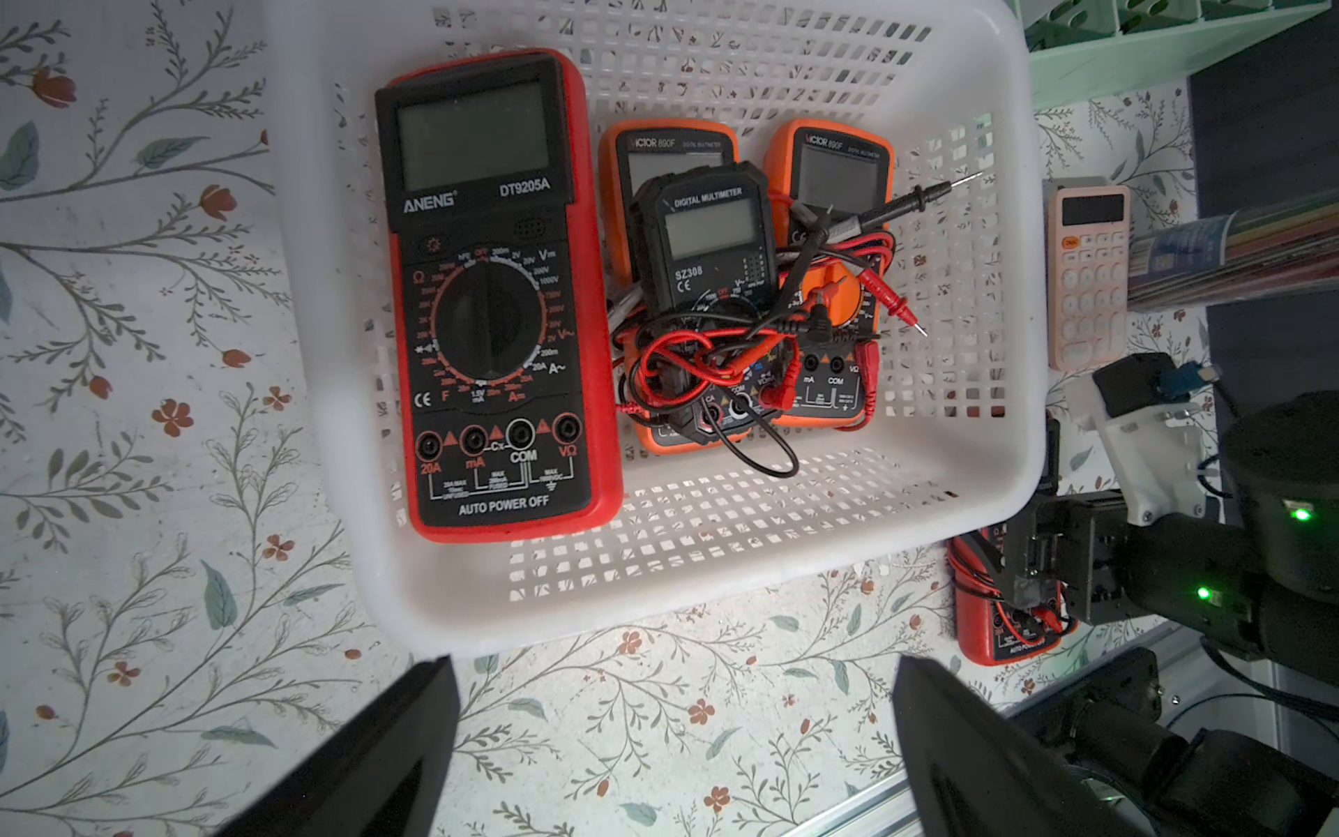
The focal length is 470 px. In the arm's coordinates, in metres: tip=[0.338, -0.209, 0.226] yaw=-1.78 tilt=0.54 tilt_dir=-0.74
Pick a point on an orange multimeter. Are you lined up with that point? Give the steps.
Orange multimeter: at (830, 164)
Where the gripper would land: (573, 499)
Gap right in the picture ≈ 0.152 m
Gap up in the picture ≈ 0.194 m
Picture right, in the arm's axes = (cos(yaw), sin(yaw)) = (cos(-1.78), sin(-1.78)) = (-0.208, -0.978)
Picture up, in the arm's axes = (-sin(yaw), cos(yaw)) = (0.978, -0.208)
Move = gap right · picture right + gap up · picture up = 0.152 · (-0.208, -0.978) + 0.194 · (0.978, -0.208) = (0.158, -0.189) m
Target = tip + move = (0.338, -0.209) + (0.158, -0.189) = (0.496, -0.398) m
Length of the move = √(0.158² + (-0.189)²) = 0.246 m
Lined up (within 0.02 m)? 0.246 ≥ 0.02, so no
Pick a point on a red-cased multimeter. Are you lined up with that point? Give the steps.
Red-cased multimeter: at (513, 466)
Where the gripper would land: (573, 499)
Gap right in the picture ≈ -0.033 m
Gap up in the picture ≈ 0.033 m
Picture right, in the arm's axes = (cos(yaw), sin(yaw)) = (cos(-1.78), sin(-1.78)) = (-0.208, -0.978)
Picture up, in the arm's axes = (-sin(yaw), cos(yaw)) = (0.978, -0.208)
Move = gap right · picture right + gap up · picture up = -0.033 · (-0.208, -0.978) + 0.033 · (0.978, -0.208) = (0.039, 0.025) m
Target = tip + move = (0.338, -0.209) + (0.039, 0.025) = (0.377, -0.184) m
Length of the move = √(0.039² + 0.025²) = 0.046 m
Lined up (within 0.02 m)? 0.046 ≥ 0.02, so no
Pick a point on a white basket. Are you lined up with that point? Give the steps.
White basket: at (913, 71)
Where the gripper would land: (573, 499)
Gap right in the picture ≈ 0.190 m
Gap up in the picture ≈ 0.237 m
Picture right, in the arm's axes = (cos(yaw), sin(yaw)) = (cos(-1.78), sin(-1.78)) = (-0.208, -0.978)
Picture up, in the arm's axes = (-sin(yaw), cos(yaw)) = (0.978, -0.208)
Move = gap right · picture right + gap up · picture up = 0.190 · (-0.208, -0.978) + 0.237 · (0.978, -0.208) = (0.192, -0.235) m
Target = tip + move = (0.338, -0.209) + (0.192, -0.235) = (0.530, -0.444) m
Length of the move = √(0.192² + (-0.235)²) = 0.303 m
Lined up (within 0.02 m)? 0.303 ≥ 0.02, so no
